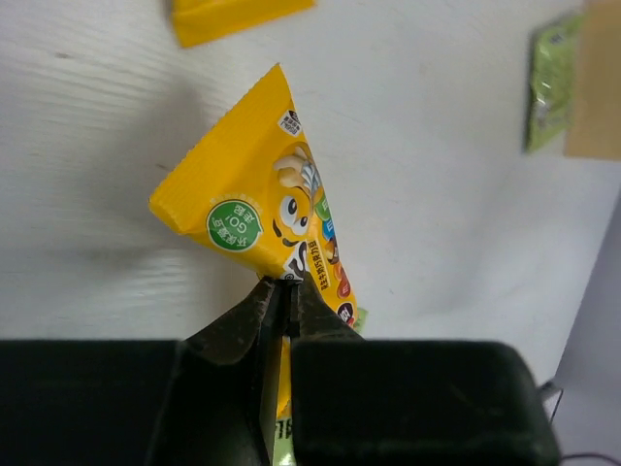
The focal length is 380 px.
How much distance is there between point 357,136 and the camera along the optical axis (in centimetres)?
21.5

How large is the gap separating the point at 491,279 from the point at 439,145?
0.622 feet

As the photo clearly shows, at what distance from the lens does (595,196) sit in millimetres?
540

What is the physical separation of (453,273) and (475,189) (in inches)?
2.90

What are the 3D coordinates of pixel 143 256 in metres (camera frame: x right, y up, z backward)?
(-0.066, -0.008, -0.156)

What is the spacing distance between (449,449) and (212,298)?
16.5cm

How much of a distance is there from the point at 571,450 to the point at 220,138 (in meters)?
0.935

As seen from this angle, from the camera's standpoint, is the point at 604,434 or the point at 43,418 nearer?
the point at 43,418

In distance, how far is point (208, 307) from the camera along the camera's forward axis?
0.183 meters

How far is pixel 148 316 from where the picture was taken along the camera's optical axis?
165 mm

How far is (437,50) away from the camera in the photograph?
0.238 metres

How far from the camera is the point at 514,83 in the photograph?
31.0cm

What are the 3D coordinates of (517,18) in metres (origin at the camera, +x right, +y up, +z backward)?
(0.163, 0.166, -0.287)

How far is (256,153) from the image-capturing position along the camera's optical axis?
0.117m

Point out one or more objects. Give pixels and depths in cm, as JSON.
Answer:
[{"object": "yellow candy pack", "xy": [254, 185], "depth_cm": 11.5}, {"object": "paper bag", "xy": [604, 87], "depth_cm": 37.3}]

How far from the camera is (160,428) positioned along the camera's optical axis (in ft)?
0.116

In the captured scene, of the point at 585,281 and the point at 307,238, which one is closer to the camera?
the point at 307,238

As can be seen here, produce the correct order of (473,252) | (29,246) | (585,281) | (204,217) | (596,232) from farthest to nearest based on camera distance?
1. (585,281)
2. (596,232)
3. (473,252)
4. (29,246)
5. (204,217)
